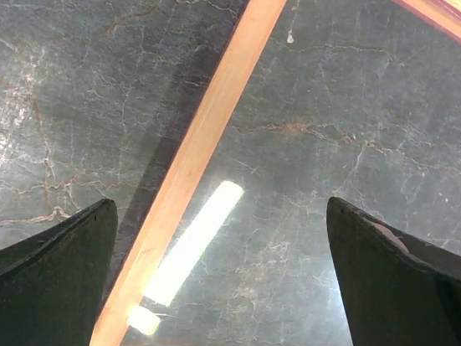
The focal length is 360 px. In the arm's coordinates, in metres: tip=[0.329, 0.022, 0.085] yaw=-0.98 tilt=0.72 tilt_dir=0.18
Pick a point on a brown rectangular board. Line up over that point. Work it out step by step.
Brown rectangular board: at (105, 332)
Where the gripper would land: (180, 167)
Gap right in the image: about -0.052 m
Gap up in the image: about -0.102 m
Image right, in the arm's axes = (cos(yaw), sin(yaw)) = (cos(-0.98), sin(-0.98)) = (0.557, -0.830)
Image up, in the arm's axes = (-sin(yaw), cos(yaw)) = (0.830, 0.557)
Move = gap right * image right + gap up * image up = -0.052 * (0.557, -0.830) + (-0.102) * (0.830, 0.557) = (-0.114, -0.014) m
Target = tip + move = (0.329, 0.022) + (-0.114, -0.014) = (0.215, 0.008) m
Distance to move = sqrt((-0.114)^2 + (-0.014)^2) = 0.115 m
Already lined up (within 0.02 m)? 0.115 >= 0.02, so no
